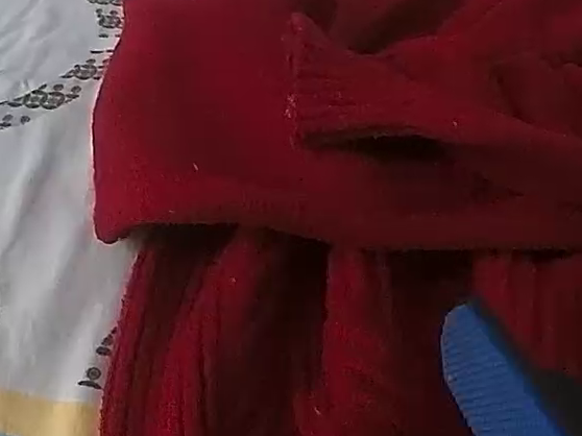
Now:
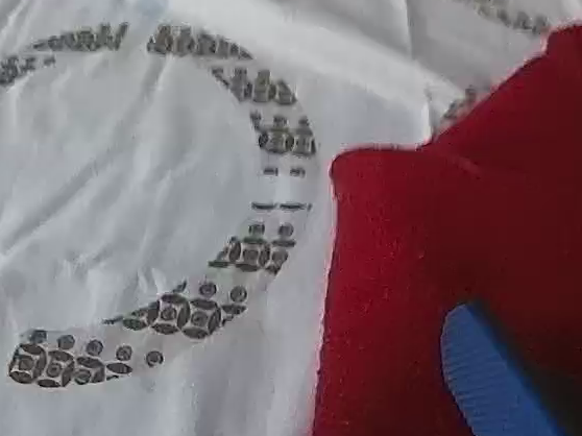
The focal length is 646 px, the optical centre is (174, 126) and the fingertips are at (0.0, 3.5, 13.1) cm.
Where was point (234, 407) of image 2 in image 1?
[69, 139]
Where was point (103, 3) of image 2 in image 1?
out of view
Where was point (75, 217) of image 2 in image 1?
out of view
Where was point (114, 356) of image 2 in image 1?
[2, 118]
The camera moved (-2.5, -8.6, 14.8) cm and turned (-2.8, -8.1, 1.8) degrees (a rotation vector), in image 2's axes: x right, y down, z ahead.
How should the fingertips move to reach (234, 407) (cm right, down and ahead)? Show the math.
Same point in image 1: (69, 139)
Lens distortion: significant, but it mostly cancels in the depth
Without the rotation = (69, 139) rotated by (2.8, 8.1, -1.8) degrees = (161, 109)
Shift in y = 109 - 407 = -298 px
Pixels from centre = 109 - 126 = -17 px
Depth = (focal length · move down - pixels from centre · move ahead) / shift = (646 · (-8.6) - (-17) · 14.8) / (-298) = (-5555.6 - (-251.6)) / (-298) = -5304 / (-298) = 17.8 cm
Right of the camera ≈ 1.8 cm
Down from the camera ≈ 8.3 cm
From the fingertips = (right, down, depth) - fingertips = (1.8, 8.3, 17.8) - (0.0, 3.5, 13.1) = (1.8, 4.8, 4.7) cm
Is that point where the fingertips would close? no
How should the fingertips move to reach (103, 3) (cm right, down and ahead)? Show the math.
Same point in image 1: out of view, so can't triangulate
Estimated depth ≈ 31.0 cm
Right of the camera = (x - centre x) · depth / focal length = (103 - 174) · 31.0 / 646 = -3.4 cm
Down from the camera = (y - centre y) · depth / focal length = (3 - 126) · 31.0 / 646 = -5.9 cm
From the fingertips = (right, down, depth) - fingertips = (-3.4, -5.9, 31.0) - (0.0, 3.5, 13.1) = (-3.4, -9.4, 17.9) cm
Is that point where the fingertips would close? no
